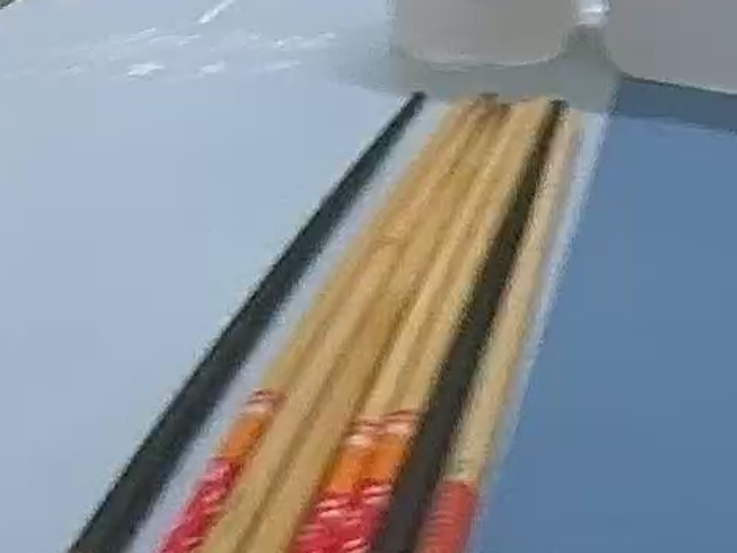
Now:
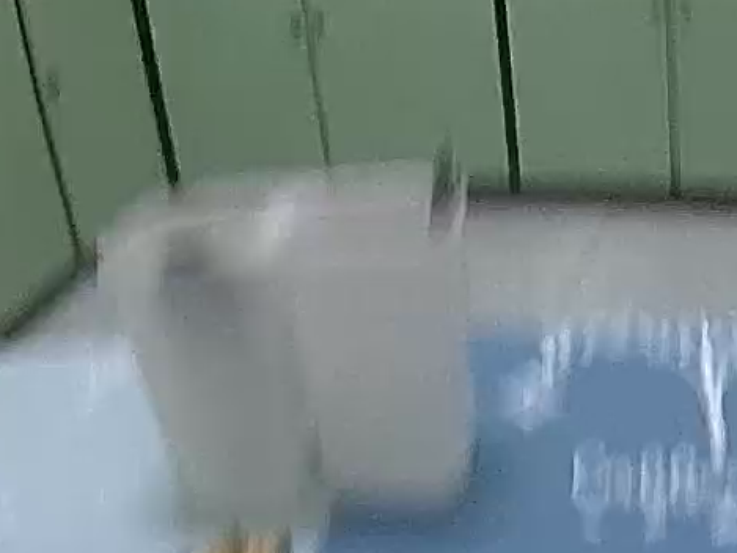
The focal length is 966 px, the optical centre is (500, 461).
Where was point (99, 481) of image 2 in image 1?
[277, 38]
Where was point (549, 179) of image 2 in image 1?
out of view
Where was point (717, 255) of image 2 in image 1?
out of view
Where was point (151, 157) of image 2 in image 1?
out of view
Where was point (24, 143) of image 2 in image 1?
out of view
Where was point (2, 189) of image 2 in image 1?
out of view
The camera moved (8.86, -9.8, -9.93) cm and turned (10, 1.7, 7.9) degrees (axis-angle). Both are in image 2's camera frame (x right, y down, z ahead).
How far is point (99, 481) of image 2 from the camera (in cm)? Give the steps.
Same point in image 1: (277, 38)
Lens distortion: too large to triangulate
Estimated depth ≈ 45.7 cm
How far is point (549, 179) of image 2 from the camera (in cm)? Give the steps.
Same point in image 1: out of view, so can't triangulate
Estimated depth ≈ 213.6 cm
